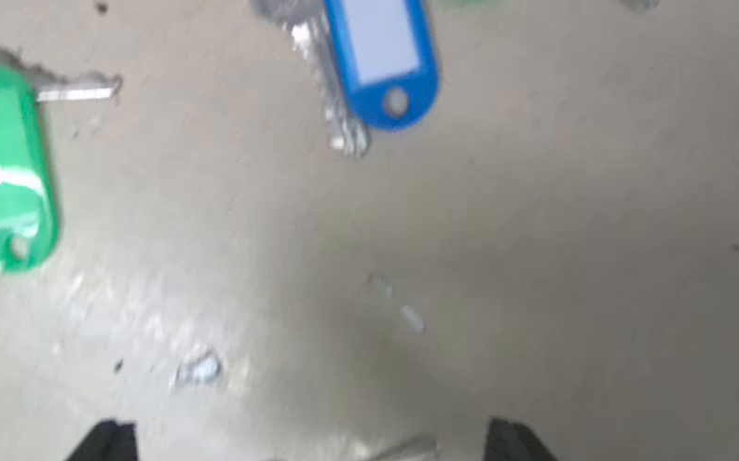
### Compute the depth of the surface at (x=485, y=0) in camera coordinates.
0.144 m.

### The surface at (x=242, y=343): more than 0.11 m from the lens or not? True or false?
True.

### Can you tell how far the surface at (x=246, y=150) is from the camera?
0.150 m.

### i need the depth for the surface at (x=568, y=150)
0.148 m.

### what is distance of the surface at (x=84, y=420) to the camera
0.159 m.

### What is the distance between the camera and the surface at (x=513, y=50)?
0.146 m.

### Calculate the distance from the surface at (x=246, y=150) to the surface at (x=242, y=343).
0.043 m.

### I'm wondering how far the surface at (x=11, y=103) is from the surface at (x=485, y=0).
0.118 m.

